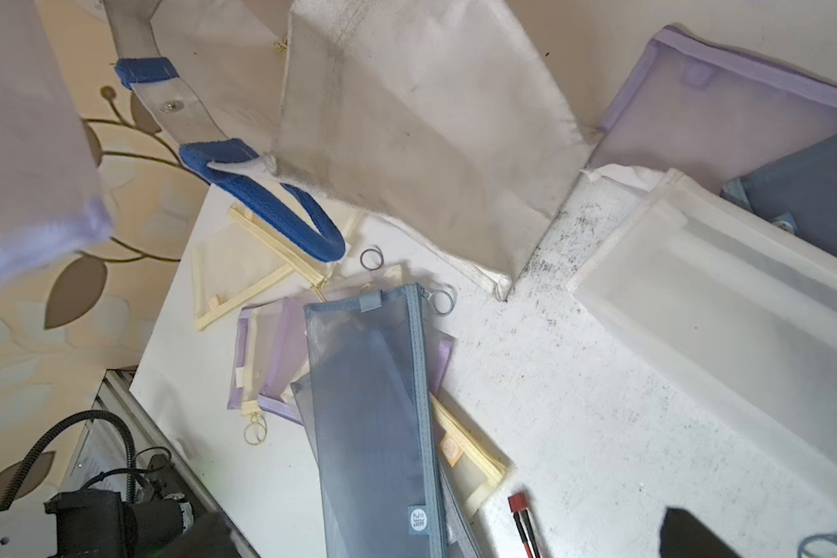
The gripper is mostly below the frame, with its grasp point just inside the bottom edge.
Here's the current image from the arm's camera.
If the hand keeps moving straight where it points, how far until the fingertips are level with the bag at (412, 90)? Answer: Around 18.4 cm.
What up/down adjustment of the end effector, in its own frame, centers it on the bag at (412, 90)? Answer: 7.9 cm up.
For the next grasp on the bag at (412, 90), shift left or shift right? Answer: Left.
